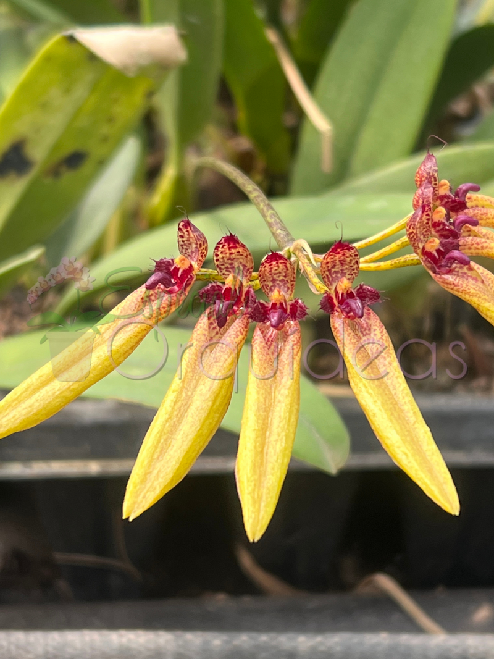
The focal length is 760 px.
Input: which one closer to camera, the green flower stem at (254,198) or the broad green leaf at (255,233)?
Output: The green flower stem
Input: which one closer to camera, the spotted orchid sepal at (270,394) or point (92,134)?
Output: The spotted orchid sepal at (270,394)
Input: which one closer to camera, the maroon flower part at (234,280) or the thin dry twig at (304,99)?
Output: The maroon flower part
Input: which one closer to camera, point (409,59) or point (399,391)?
Output: Point (399,391)
Input: So is point (360,73) further from the camera than 70 millimeters, would you say? (Y/N)
Output: Y
Input: Next, the distance between the thin dry twig at (304,99) and the spotted orchid sepal at (270,394). A rough figure will do.
Output: About 85 millimeters
